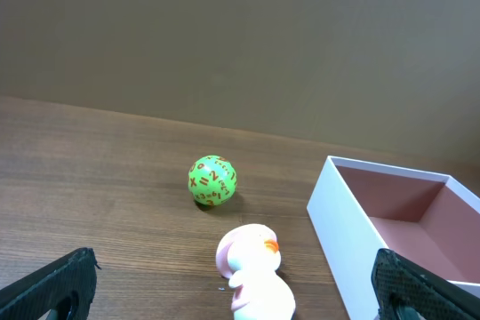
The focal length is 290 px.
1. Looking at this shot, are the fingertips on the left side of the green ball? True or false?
false
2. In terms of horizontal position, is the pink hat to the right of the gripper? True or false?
true
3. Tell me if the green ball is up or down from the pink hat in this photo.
up
